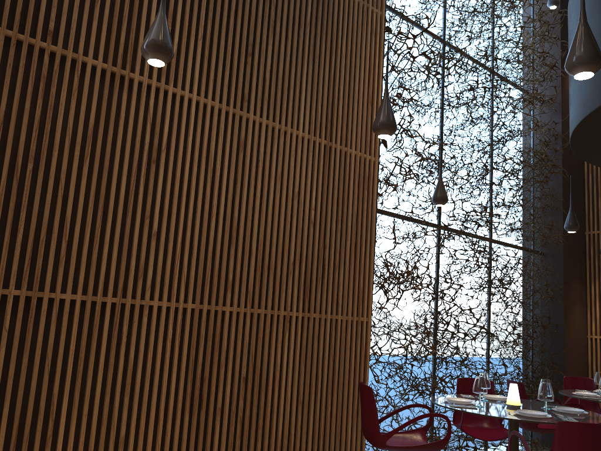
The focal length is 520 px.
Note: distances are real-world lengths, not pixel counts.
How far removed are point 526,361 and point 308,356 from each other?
5.24m

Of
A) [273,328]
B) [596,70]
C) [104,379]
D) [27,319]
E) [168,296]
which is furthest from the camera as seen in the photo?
[273,328]

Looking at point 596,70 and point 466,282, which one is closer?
point 596,70

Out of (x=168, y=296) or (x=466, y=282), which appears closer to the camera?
(x=168, y=296)

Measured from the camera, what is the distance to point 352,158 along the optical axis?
6.05m

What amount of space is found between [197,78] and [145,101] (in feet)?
1.85

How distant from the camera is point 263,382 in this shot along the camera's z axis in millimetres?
5039

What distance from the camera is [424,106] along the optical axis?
25.4 feet

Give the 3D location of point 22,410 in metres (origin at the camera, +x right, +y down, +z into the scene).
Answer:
(-2.03, 1.24, 3.80)

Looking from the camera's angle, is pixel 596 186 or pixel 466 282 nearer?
pixel 466 282

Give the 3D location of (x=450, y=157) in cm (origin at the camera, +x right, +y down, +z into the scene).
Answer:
(222, -122, 770)

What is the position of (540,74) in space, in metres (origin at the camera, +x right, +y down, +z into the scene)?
(4.40, -3.01, 9.53)

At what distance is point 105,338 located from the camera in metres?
4.15

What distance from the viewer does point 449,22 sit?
8327 millimetres

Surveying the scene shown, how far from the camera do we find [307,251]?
18.3ft

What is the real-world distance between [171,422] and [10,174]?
7.75 ft

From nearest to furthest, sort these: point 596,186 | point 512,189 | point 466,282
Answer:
point 466,282 → point 512,189 → point 596,186

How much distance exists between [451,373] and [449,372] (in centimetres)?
4

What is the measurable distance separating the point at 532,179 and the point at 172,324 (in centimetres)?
746

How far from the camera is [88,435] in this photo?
4062 mm

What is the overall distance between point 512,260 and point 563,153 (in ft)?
7.11

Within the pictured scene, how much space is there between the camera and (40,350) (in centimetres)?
386

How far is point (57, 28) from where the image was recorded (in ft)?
13.7
